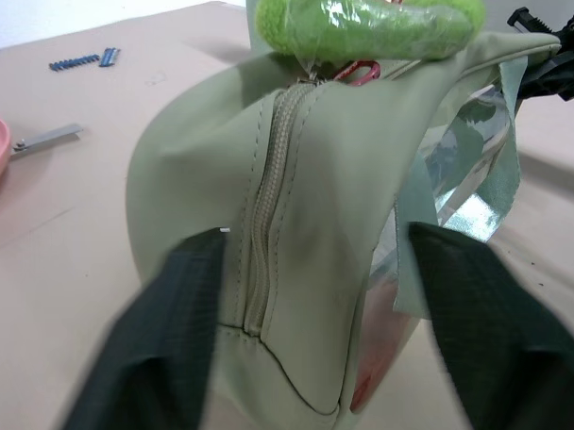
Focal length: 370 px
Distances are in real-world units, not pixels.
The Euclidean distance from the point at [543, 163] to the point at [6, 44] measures 725mm.
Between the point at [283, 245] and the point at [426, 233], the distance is 41mm.
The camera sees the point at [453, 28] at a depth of 120mm.
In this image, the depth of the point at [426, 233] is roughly 95mm.
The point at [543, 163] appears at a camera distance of 394mm.
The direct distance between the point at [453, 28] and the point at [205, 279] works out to 111mm.
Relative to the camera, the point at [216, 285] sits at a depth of 90mm.
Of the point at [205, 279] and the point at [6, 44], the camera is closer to the point at [205, 279].
